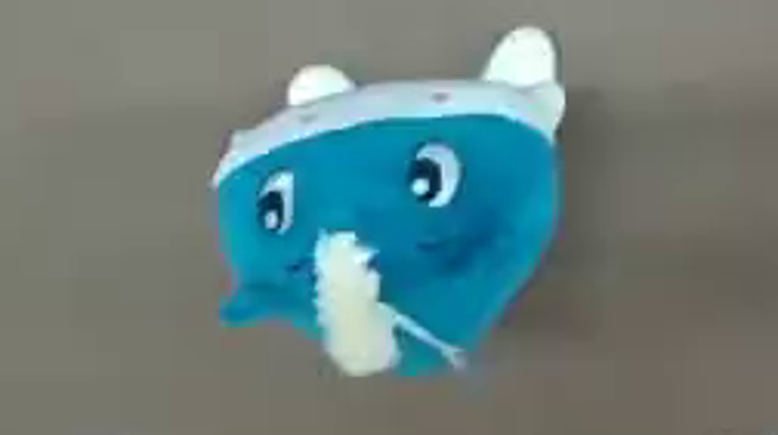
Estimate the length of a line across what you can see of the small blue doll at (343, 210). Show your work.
Actual size: about 13.3 cm
Endpoints: (219, 220), (558, 195)
Apparent size = sqrt((558 - 219)^2 + (220 - 195)^2) = 340 px
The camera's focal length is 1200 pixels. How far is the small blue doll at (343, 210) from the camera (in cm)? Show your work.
Depth = focal length * actual size / apparent size = 1200 * 13.3 / 340 = 46.9 cm
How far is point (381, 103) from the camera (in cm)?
46.7
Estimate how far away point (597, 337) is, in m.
0.64
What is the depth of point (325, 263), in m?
0.42
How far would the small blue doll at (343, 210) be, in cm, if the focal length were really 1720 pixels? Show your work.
Depth = focal length * actual size / apparent size = 1720 * 13.3 / 340 = 67.3 cm
